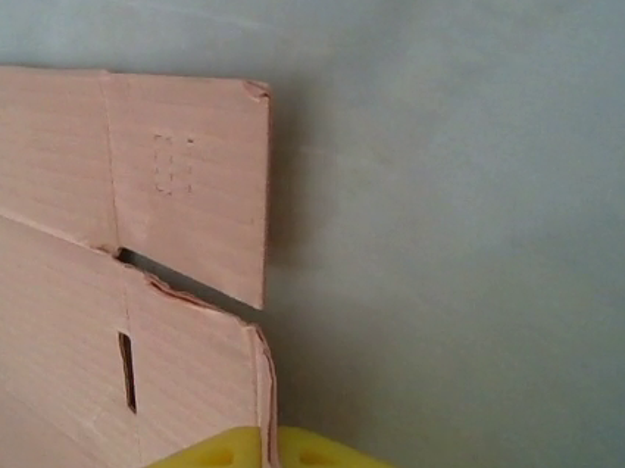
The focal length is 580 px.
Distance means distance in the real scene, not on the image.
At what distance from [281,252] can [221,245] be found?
10 millimetres

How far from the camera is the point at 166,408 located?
0.394 feet

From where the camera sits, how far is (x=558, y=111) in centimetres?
7.0

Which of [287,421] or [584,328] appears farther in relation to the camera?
[287,421]

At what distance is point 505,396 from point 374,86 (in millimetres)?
47

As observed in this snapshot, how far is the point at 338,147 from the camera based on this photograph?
0.087 metres

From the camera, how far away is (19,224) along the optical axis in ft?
0.469

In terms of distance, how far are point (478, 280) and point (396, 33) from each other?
0.114 ft

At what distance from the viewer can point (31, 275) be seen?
14.5 centimetres

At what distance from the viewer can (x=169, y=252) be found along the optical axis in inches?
4.26

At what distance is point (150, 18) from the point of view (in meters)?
0.104

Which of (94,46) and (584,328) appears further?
(94,46)

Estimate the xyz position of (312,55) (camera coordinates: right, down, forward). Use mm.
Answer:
(0, -27, 86)

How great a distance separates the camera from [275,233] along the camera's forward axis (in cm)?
9.8

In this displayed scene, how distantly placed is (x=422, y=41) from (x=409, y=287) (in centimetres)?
3.4

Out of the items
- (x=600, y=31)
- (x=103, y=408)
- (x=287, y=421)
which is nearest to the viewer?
(x=600, y=31)

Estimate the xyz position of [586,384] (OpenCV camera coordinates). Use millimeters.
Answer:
(34, 19, 75)

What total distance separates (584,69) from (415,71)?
20 mm

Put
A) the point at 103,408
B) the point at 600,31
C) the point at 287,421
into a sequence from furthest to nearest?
the point at 103,408, the point at 287,421, the point at 600,31

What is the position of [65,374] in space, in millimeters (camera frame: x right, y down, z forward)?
(-65, 37, 146)

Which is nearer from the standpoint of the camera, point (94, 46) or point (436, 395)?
point (436, 395)

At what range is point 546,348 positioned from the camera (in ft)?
0.252

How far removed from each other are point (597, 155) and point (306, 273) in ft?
0.152
